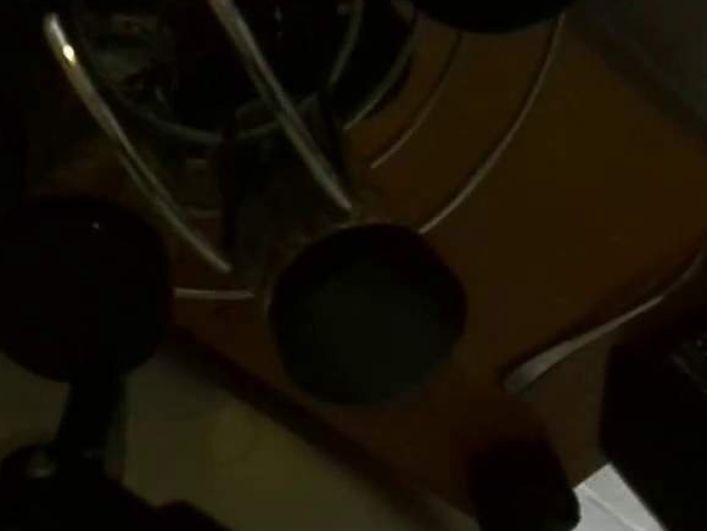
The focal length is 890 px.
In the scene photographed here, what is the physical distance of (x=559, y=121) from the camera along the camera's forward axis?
1.448ft

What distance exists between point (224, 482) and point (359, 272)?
30.6cm

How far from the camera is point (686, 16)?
16.35 inches

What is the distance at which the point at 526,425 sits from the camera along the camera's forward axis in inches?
21.30

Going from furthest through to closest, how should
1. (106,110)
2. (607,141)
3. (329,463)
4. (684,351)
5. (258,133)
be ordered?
(329,463), (684,351), (607,141), (258,133), (106,110)

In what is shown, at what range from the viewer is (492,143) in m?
0.443

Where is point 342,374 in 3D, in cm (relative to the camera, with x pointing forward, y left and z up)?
(21.0, 0.3, -2.5)

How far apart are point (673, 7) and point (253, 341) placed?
255mm

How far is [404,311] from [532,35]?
0.251m

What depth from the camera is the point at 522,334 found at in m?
0.506

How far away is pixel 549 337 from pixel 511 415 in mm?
56

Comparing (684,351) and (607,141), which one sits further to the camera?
(684,351)

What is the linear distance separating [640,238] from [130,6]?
0.937 ft

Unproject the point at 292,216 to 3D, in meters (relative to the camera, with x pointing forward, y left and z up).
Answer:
(0.213, 0.015, 0.012)

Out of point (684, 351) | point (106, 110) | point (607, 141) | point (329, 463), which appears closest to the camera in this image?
point (106, 110)

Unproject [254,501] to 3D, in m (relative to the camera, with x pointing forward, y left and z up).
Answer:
(0.484, 0.054, -0.128)

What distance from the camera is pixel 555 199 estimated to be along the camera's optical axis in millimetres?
463

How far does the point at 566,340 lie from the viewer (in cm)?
51.1

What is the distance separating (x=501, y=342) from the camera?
0.508 metres

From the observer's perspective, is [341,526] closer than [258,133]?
No

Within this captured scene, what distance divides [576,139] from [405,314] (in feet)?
0.886

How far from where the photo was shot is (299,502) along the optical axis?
51.6 cm

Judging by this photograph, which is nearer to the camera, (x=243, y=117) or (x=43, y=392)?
(x=243, y=117)
